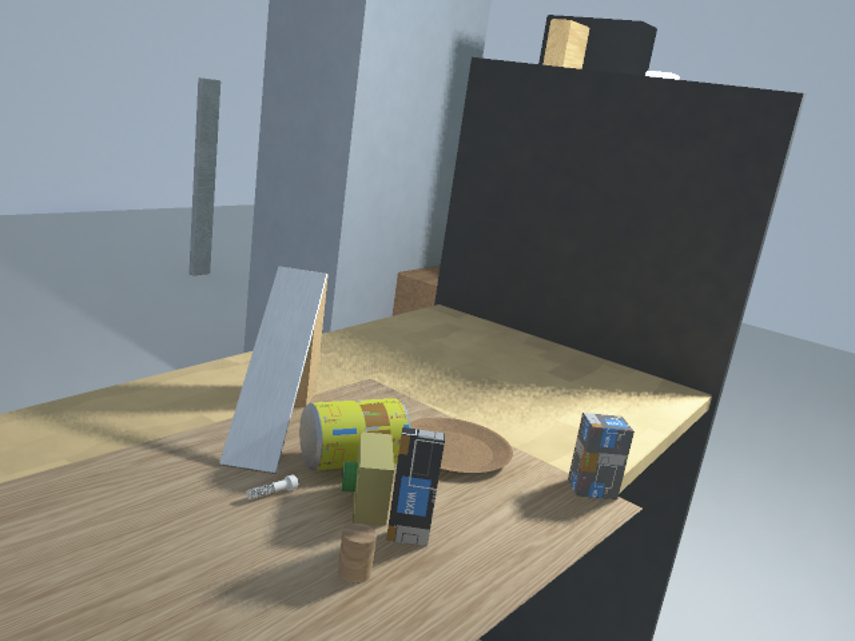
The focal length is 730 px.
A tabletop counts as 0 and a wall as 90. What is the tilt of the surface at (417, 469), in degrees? 90
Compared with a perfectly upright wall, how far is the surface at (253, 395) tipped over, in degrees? 46
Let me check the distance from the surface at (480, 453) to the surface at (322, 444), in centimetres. 21.9
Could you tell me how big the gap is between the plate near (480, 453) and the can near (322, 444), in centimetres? 0.8
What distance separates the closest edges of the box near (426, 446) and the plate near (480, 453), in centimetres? 12.2
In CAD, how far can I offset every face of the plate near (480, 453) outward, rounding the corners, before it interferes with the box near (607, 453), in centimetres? 6.9
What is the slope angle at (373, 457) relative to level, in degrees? 0
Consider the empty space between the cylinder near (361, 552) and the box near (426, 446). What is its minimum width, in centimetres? 4.5
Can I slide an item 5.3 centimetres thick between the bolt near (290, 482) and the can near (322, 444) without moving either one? no
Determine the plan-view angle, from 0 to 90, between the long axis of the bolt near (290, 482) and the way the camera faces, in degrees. 46
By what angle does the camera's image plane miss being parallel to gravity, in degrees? 17
